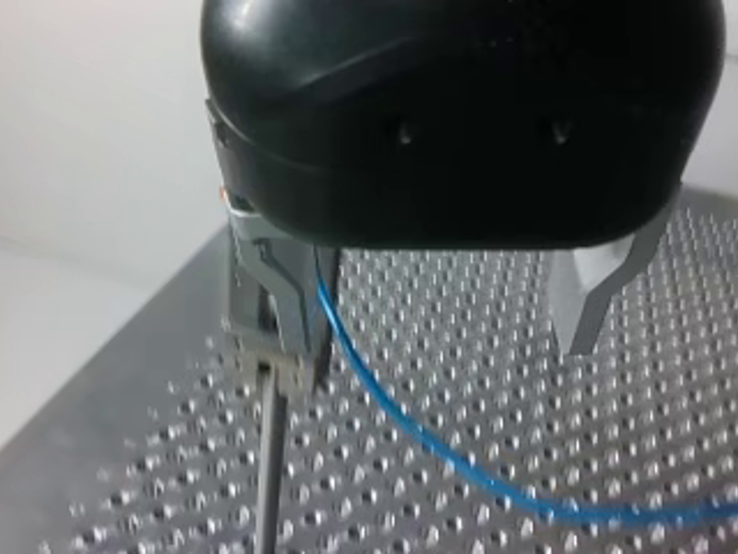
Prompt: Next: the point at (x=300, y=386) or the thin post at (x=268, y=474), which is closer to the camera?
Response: The point at (x=300, y=386).

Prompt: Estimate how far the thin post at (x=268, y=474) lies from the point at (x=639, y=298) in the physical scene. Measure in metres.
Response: Around 0.336 m.

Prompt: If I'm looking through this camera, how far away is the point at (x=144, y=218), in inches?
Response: Around 58.2 in.

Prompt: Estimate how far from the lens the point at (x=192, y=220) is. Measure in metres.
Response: Around 1.447 m.

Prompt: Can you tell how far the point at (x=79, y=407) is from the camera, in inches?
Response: Around 13.5 in.

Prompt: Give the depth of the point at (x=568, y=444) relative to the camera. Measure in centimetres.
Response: Around 36.6 cm.

